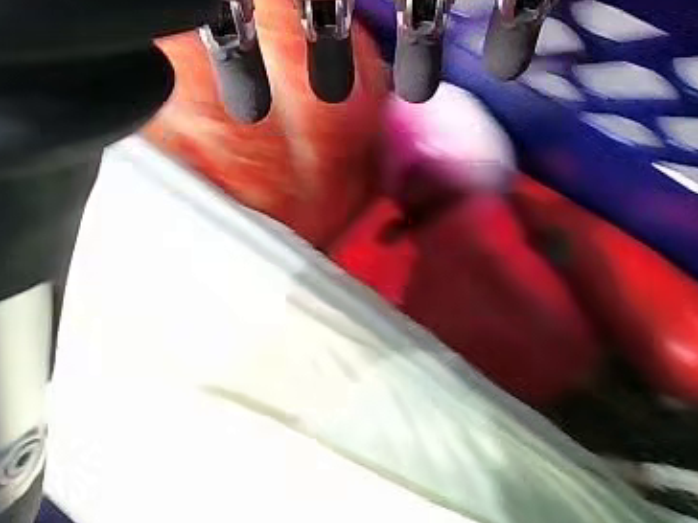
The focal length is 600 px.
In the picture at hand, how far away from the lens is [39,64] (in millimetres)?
46

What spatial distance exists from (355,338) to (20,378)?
99 millimetres

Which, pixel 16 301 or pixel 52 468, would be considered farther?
pixel 52 468

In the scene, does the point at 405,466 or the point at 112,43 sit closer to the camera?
the point at 112,43

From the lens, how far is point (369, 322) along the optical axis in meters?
0.170

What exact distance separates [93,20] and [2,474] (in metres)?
0.063

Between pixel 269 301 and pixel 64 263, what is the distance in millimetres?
93

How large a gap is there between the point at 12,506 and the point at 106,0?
7.1cm

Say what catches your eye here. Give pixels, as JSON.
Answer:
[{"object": "cabbage", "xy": [372, 493]}]

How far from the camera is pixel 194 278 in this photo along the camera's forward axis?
16.5cm

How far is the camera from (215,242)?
0.553 feet

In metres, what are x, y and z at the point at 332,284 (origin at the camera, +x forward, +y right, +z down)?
(0.175, -0.005, 0.007)

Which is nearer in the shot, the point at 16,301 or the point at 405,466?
the point at 16,301

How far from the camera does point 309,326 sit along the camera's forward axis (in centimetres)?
16.3

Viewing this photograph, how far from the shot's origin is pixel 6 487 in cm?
8.2

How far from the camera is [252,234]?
17.4cm

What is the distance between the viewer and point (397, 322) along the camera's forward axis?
0.177m

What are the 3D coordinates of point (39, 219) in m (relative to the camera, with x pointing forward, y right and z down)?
(0.062, -0.030, -0.004)
